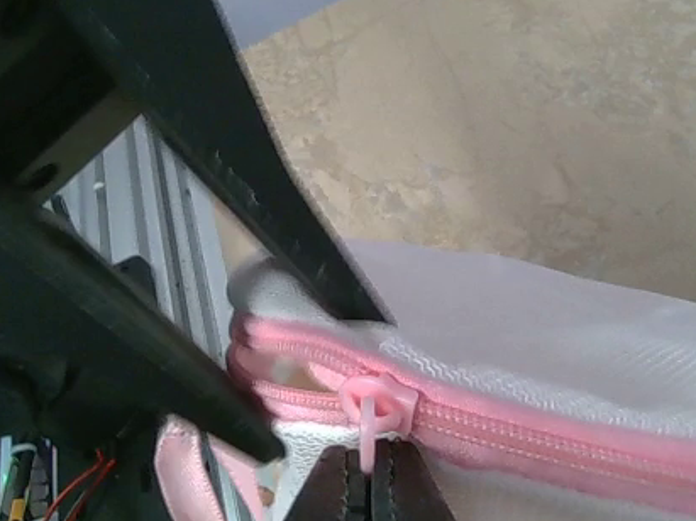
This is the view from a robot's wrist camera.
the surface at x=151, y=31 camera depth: 0.094m
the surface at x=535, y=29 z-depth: 0.440m
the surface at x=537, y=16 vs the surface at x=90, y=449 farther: the surface at x=537, y=16
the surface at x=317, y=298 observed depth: 0.109m
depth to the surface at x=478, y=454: 0.100m
